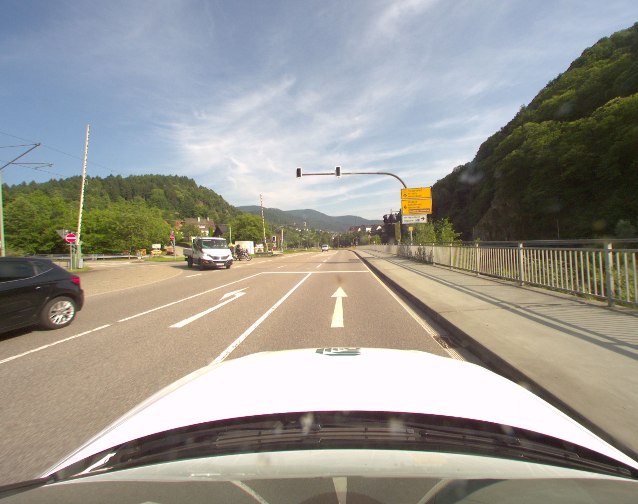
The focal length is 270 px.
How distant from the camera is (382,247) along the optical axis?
112ft

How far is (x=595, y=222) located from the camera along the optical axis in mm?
61257

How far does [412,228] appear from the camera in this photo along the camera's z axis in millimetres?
21700

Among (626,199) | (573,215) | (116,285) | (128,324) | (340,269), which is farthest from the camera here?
(573,215)

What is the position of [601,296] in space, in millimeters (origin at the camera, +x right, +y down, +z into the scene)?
(5324, 820, 4880)

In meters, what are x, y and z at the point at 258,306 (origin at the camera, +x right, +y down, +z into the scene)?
(-1.53, 1.36, 7.21)

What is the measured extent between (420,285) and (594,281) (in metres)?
4.03

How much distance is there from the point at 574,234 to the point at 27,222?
12638 cm

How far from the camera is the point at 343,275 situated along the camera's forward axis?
13.4 m

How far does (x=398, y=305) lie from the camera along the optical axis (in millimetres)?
6817

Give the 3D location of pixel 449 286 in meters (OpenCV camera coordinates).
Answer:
(3.89, 1.00, 7.95)

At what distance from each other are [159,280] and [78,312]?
7949 millimetres

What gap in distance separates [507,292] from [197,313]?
7.47 metres

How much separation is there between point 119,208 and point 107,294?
6196 cm

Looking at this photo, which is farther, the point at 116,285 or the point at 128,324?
the point at 116,285

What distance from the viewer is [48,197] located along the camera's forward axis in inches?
3259

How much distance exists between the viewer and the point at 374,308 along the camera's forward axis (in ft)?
21.5

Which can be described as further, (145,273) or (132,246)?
(132,246)

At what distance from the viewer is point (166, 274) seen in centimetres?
1622

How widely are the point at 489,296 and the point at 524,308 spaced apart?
1.27 meters

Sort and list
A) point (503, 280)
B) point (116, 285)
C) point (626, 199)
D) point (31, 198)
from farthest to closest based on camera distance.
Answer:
point (31, 198), point (626, 199), point (116, 285), point (503, 280)

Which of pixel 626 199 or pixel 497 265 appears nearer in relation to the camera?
pixel 497 265

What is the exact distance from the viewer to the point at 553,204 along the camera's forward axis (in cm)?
6978
